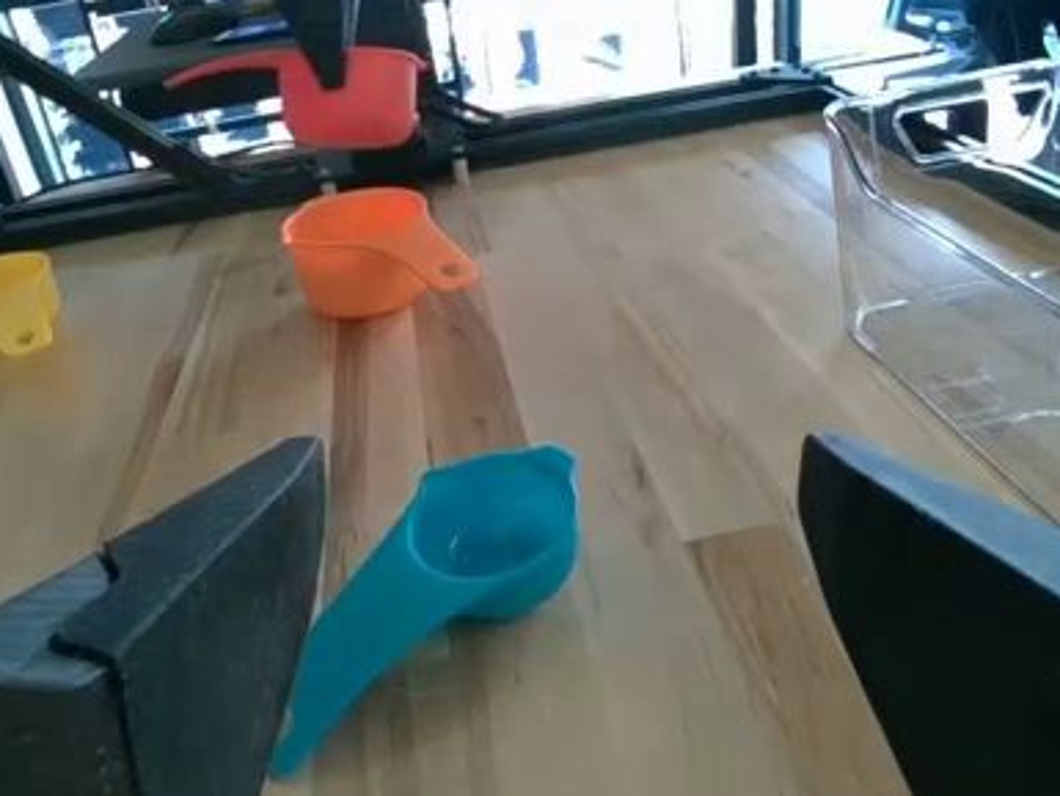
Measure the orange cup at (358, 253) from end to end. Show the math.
Actual size ≈ 8.3 cm
Endpoints: (298, 274), (436, 228)
Size in pixels = √((436 - 298)² + (274 - 228)²) = 145 px
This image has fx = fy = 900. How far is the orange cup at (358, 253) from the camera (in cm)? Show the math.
Depth = focal length × actual size / size in pixels = 900 × 8.3 / 145 = 51.5 cm
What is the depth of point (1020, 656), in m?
0.069
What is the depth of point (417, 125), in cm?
73.1
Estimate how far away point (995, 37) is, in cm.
294.2
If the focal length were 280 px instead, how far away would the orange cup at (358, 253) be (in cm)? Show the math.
Depth = focal length × actual size / size in pixels = 280 × 8.3 / 145 = 16.0 cm
